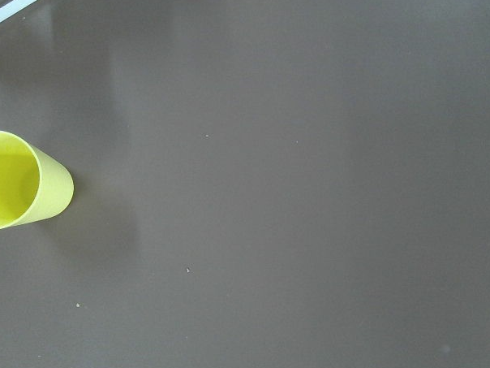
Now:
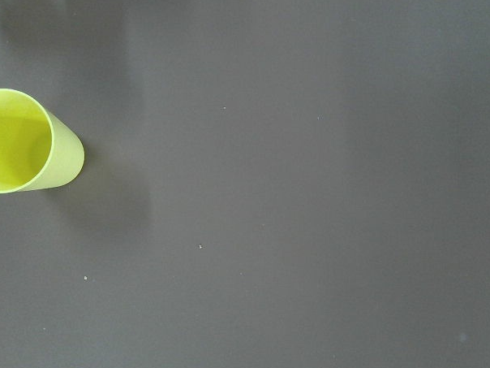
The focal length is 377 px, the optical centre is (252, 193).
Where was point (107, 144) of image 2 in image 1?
[95, 174]
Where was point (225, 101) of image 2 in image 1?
[208, 129]
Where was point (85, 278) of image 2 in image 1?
[77, 305]
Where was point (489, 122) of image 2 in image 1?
[464, 137]
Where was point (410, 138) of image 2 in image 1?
[387, 157]
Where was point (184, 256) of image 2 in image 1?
[173, 280]
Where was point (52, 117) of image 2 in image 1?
[39, 153]
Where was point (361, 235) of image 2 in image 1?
[344, 253]
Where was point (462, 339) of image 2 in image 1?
[447, 351]
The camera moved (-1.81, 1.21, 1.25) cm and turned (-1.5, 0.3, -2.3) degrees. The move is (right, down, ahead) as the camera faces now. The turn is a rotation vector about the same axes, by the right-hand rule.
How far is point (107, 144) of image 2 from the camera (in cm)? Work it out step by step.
Same point in image 1: (95, 174)
Lens distortion: small
Without the rotation = (95, 174) rotated by (1.5, -0.3, 2.3) degrees = (93, 158)
Shift in x = 93 - 107 = -14 px
Pixels from centre = 93 - 252 = -159 px
Depth = (focal length · move right - pixels from centre · move ahead) / shift = (377 · (-1.81) - (-159) · 1.25) / (-14) = (-682.37 - (-198.75)) / (-14) = -483.62 / (-14) = 34.5 cm
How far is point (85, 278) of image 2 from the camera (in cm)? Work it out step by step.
Same point in image 1: (77, 305)
Lens distortion: small
Without the rotation = (77, 305) rotated by (1.5, -0.3, 2.3) degrees = (72, 288)
Shift in x = 72 - 85 = -13 px
Pixels from centre = 72 - 252 = -180 px
Depth = (focal length · move right - pixels from centre · move ahead) / shift = (377 · (-1.81) - (-180) · 1.25) / (-13) = (-682.37 - (-225)) / (-13) = -457.37 / (-13) = 35.2 cm
